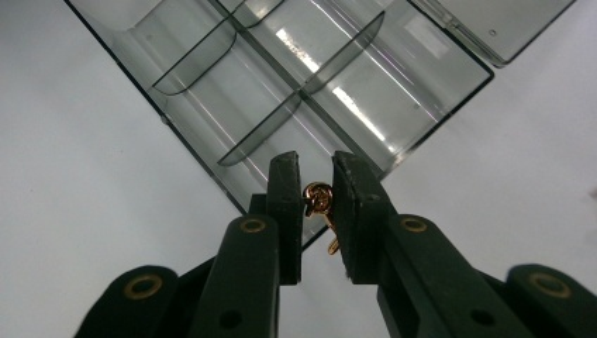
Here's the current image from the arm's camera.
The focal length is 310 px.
Question: Depth of the spot at (x=583, y=196) from the viewer?
Answer: The camera sees the spot at (x=583, y=196) at a depth of 6.3 inches.

Question: Tell me if the spot at (x=373, y=299) is beyond 10 inches from the camera.
Answer: no

Question: From this vantage point, how far off is the spot at (x=279, y=180)?
Answer: Looking through the camera, the spot at (x=279, y=180) is about 3.2 inches away.

Question: Please report the distance between the lens and the spot at (x=220, y=40).
Answer: Relative to the camera, the spot at (x=220, y=40) sits at a depth of 7.2 inches.

Question: Between the spot at (x=373, y=299) and the spot at (x=259, y=28), how far is it?
Answer: The distance of the spot at (x=259, y=28) from the spot at (x=373, y=299) is about 6.8 inches.

Question: Not the pixel distance, the real one: how far is the spot at (x=452, y=176) from the spot at (x=537, y=175)?
Answer: The estimated distance from the spot at (x=537, y=175) to the spot at (x=452, y=176) is 1.7 inches.

Question: How far from the camera would you say the spot at (x=259, y=28) is?
Answer: The distance between the camera and the spot at (x=259, y=28) comes out to 7.5 inches.

